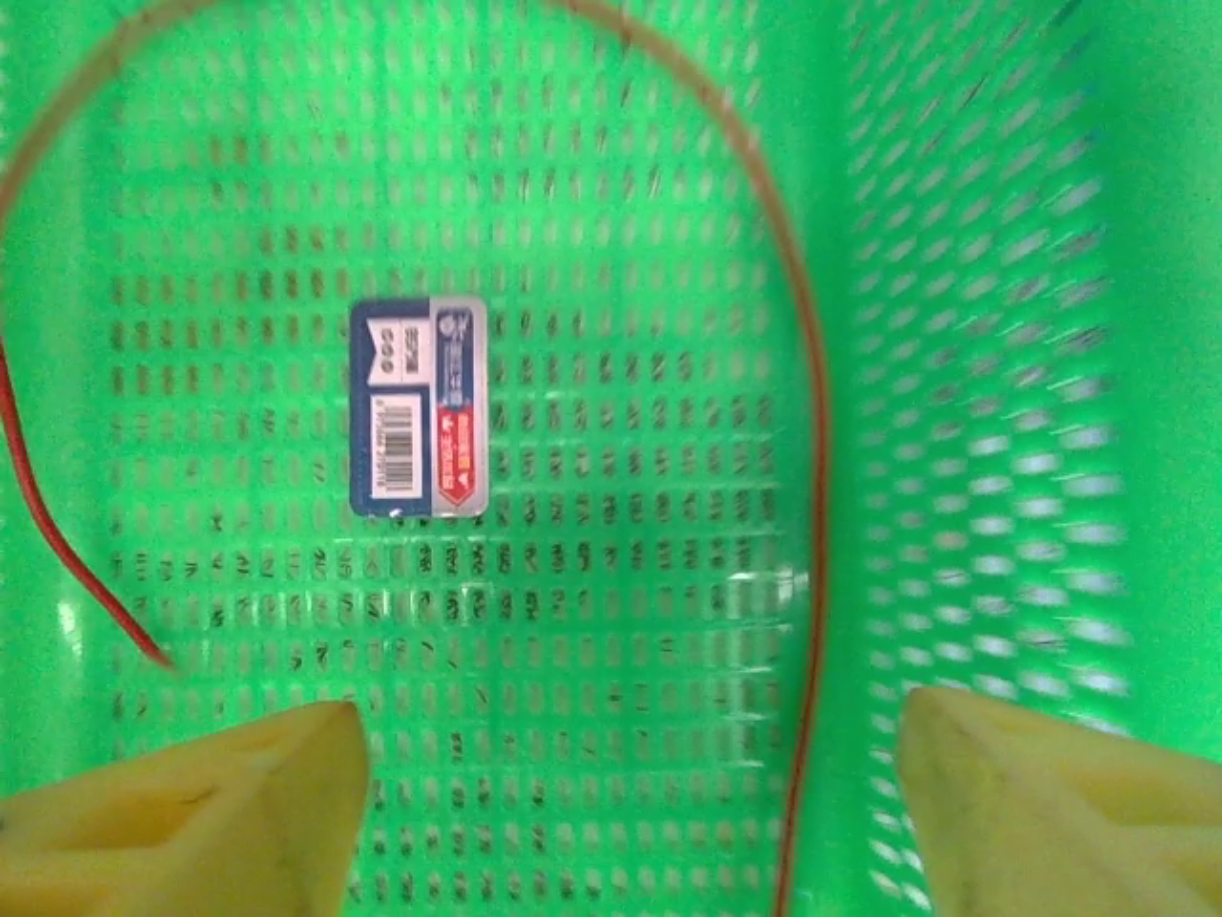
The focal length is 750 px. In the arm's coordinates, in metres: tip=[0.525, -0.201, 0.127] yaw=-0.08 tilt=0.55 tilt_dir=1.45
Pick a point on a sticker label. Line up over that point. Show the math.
Sticker label: at (421, 407)
Going straight down, the gripper lands at: (621, 634)
Error right in the image ≈ -0.050 m
Error up in the image ≈ 0.057 m
Image right, in the arm's axes = (cos(yaw), sin(yaw)) = (cos(-0.08), sin(-0.08)) = (0.997, -0.080)
Image up, in the arm's axes = (-sin(yaw), cos(yaw)) = (0.080, 0.997)
Move = error right × image right + error up × image up = -0.050 × (0.997, -0.080) + 0.057 × (0.080, 0.997) = (-0.045, 0.061) m
New position = tip + move = (0.525, -0.201) + (-0.045, 0.061) = (0.480, -0.140) m
Distance to move = √((-0.045)² + 0.061²) = 0.076 m
Lined up before the move (within 0.02 m)? 0.076 ≥ 0.02, so no
